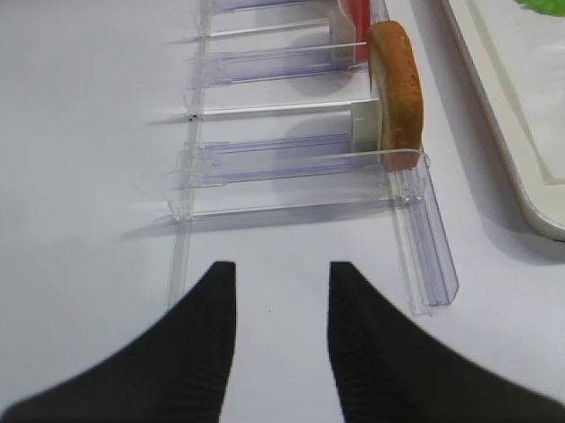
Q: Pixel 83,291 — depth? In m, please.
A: 0.298 metres
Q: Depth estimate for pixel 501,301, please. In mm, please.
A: 264 millimetres
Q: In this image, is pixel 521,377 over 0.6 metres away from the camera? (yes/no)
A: no
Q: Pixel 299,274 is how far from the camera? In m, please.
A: 0.286 metres
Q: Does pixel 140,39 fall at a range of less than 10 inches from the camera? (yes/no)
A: no
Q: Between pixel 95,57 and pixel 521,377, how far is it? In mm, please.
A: 427 millimetres
